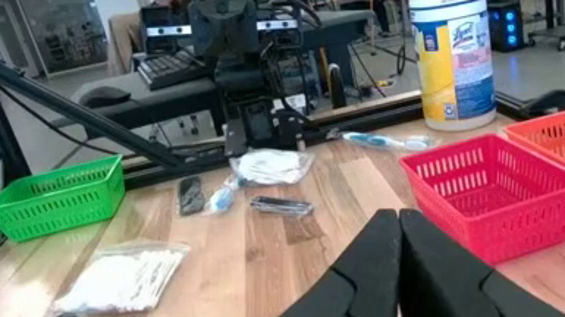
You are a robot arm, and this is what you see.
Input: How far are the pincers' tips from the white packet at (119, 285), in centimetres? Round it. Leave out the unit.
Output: 41
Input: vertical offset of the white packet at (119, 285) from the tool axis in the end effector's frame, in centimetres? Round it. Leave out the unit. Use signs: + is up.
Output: -22
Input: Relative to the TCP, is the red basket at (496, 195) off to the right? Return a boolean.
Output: true
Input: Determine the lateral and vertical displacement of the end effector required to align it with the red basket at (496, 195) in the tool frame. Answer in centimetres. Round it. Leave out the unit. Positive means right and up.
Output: 14, -17
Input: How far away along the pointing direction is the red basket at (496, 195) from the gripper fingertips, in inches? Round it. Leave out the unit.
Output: 14
